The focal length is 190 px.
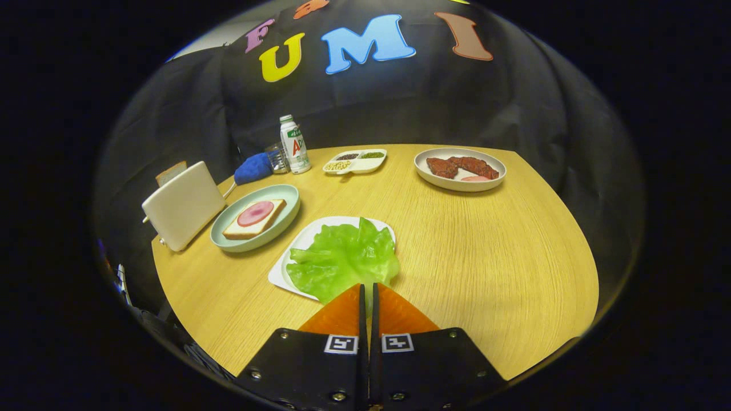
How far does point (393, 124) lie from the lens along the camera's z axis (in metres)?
0.643

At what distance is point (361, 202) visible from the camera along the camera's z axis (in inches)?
14.03

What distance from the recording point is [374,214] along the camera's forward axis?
0.317 metres

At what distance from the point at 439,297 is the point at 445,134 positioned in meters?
0.627

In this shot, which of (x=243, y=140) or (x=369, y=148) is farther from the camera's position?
(x=243, y=140)

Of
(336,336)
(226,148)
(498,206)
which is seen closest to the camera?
(336,336)

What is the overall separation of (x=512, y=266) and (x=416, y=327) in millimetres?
184

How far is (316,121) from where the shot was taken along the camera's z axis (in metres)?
0.750

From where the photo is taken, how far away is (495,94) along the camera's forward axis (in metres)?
0.390

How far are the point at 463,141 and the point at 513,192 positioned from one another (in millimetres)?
361

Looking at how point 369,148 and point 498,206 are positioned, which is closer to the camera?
point 498,206

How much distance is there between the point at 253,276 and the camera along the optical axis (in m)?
0.227

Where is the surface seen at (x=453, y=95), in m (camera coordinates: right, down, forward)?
(0.286, -0.467, 0.475)

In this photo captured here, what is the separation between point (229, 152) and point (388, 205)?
42.98 inches

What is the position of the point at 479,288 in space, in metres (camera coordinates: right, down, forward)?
(0.122, 0.097, 0.168)

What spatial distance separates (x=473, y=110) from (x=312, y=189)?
0.604 metres

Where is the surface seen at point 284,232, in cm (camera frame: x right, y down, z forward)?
(-15.7, 4.0, 31.0)

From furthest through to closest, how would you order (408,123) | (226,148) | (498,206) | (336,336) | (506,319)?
(226,148)
(408,123)
(498,206)
(506,319)
(336,336)

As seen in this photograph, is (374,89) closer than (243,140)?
Yes

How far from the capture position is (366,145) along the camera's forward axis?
73.2cm

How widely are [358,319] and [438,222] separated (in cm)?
22.3

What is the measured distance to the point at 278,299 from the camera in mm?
191

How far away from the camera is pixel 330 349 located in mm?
56
